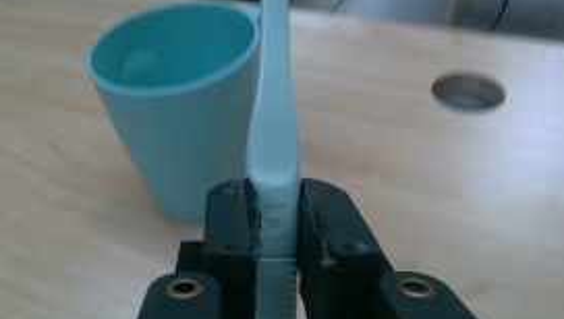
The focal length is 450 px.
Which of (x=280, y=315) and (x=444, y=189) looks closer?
(x=280, y=315)

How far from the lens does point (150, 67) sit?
26.0cm

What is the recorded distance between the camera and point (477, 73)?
36.2 cm

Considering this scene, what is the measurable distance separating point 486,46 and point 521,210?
175 millimetres

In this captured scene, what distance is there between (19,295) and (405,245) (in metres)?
0.215

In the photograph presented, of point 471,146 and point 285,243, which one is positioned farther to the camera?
point 471,146

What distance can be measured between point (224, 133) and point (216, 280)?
158mm

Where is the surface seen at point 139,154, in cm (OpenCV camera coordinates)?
(-7.4, -0.3, 23.0)

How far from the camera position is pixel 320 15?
17.39 inches

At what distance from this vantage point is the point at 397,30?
16.32 inches

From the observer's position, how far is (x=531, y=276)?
23.3 centimetres

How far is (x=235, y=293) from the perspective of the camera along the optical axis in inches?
2.85

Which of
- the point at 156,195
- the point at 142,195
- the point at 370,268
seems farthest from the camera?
the point at 142,195

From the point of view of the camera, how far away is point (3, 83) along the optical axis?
15.53 inches

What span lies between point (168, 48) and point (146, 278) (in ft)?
0.434

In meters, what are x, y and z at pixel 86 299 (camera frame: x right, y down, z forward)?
(-0.106, 0.076, 0.230)

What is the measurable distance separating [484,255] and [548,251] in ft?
0.107

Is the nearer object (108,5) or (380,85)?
(380,85)

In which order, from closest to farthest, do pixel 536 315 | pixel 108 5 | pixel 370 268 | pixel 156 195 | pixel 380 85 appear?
pixel 370 268
pixel 536 315
pixel 156 195
pixel 380 85
pixel 108 5

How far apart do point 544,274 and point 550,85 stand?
168 mm

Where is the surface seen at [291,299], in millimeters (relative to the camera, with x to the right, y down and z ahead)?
(2, 29, 93)

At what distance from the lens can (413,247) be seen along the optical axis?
0.815ft

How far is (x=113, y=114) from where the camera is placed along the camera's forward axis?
216mm
